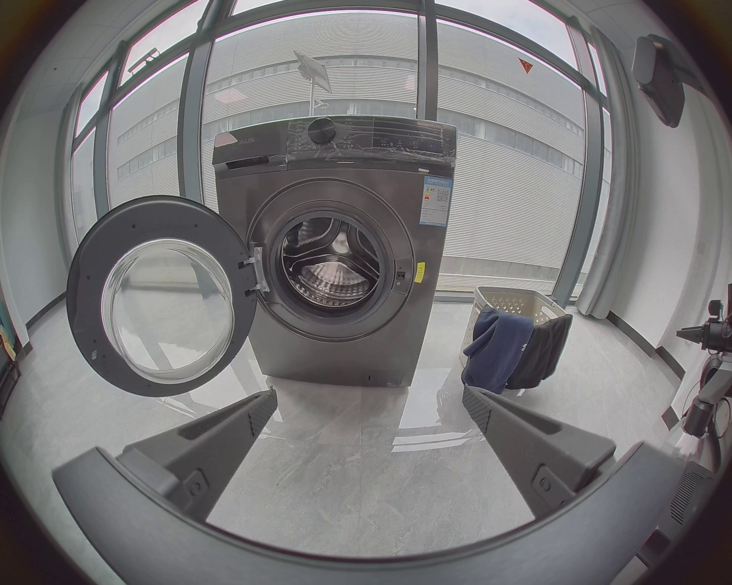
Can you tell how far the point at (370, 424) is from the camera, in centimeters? 58.5 cm
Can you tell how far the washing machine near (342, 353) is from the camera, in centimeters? 62.6 cm
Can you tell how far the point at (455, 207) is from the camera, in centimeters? 114.4 cm
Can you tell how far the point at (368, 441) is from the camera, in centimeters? 52.9 cm
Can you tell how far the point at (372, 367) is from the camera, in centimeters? 65.4 cm
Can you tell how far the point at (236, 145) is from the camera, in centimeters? 34.8 cm
